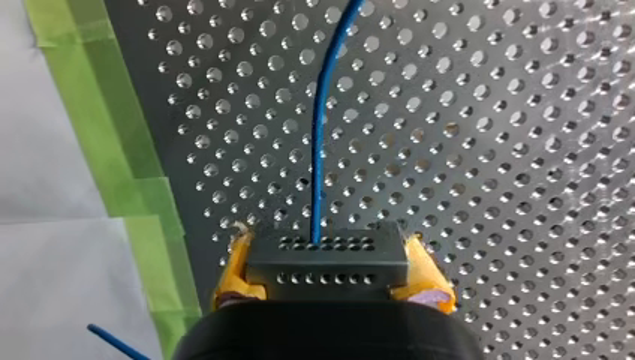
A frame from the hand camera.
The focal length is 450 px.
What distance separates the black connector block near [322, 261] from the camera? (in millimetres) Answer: 114 mm
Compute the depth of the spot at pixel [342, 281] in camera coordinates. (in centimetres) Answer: 11.6 cm
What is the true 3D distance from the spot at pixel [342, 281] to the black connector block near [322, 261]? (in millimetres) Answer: 8 mm
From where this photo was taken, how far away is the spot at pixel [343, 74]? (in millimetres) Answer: 278 mm
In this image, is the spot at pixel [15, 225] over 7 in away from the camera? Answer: yes
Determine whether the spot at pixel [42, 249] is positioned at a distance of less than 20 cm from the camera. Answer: no
